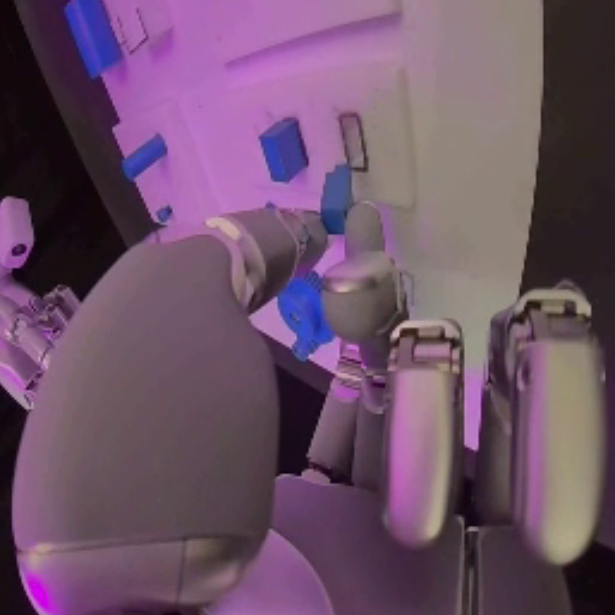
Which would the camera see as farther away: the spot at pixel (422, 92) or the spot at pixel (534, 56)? The spot at pixel (422, 92).
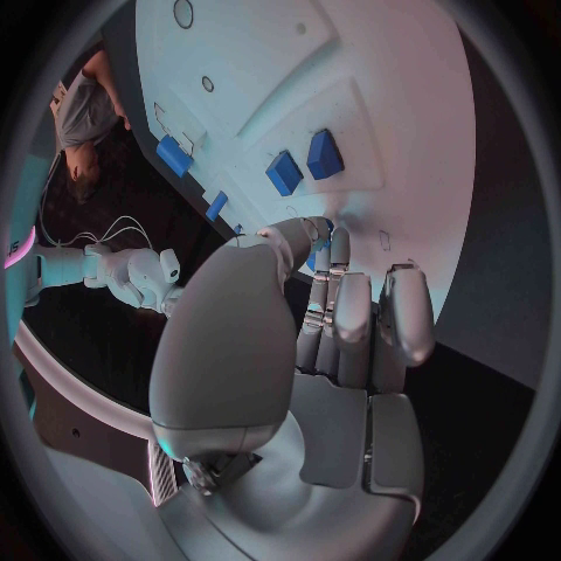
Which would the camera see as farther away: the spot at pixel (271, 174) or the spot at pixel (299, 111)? The spot at pixel (271, 174).
